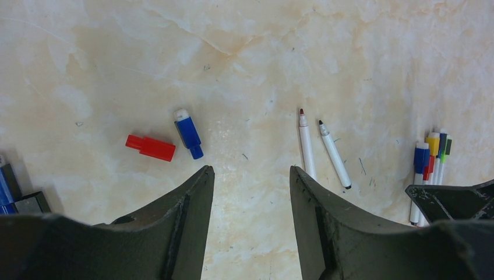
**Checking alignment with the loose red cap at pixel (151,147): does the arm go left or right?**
left

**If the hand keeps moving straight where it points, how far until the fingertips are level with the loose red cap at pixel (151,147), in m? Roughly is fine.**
~0.03 meters

